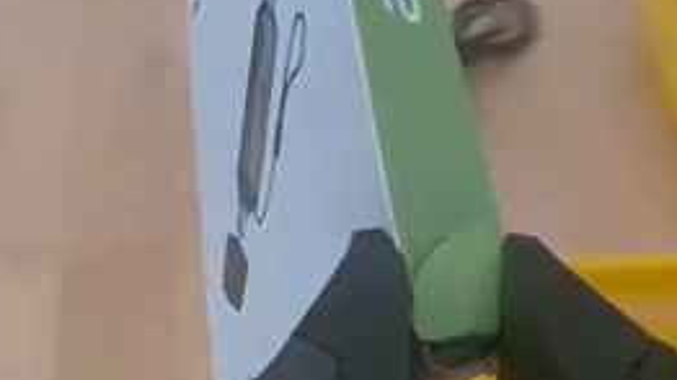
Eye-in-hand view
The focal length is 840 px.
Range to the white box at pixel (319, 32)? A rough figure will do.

Around 5 in.

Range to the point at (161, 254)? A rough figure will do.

Around 13 in.

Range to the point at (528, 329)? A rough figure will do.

Around 3 in.

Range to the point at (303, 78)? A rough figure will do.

Around 5 in.

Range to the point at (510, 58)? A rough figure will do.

Around 16 in.

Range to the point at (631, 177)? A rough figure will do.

Around 13 in.

